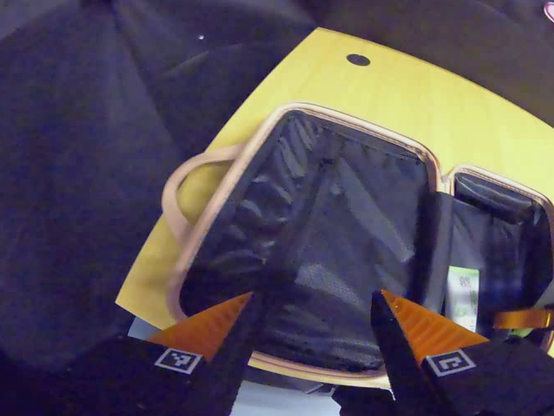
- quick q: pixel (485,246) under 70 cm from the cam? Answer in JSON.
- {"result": true}
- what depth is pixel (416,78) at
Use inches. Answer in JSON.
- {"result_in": 18.3}
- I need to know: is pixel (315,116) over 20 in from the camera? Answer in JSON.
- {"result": false}
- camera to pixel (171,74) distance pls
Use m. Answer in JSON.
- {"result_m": 0.467}
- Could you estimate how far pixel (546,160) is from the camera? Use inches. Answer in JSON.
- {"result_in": 14.9}
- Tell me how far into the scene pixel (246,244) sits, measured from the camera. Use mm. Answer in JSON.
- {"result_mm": 254}
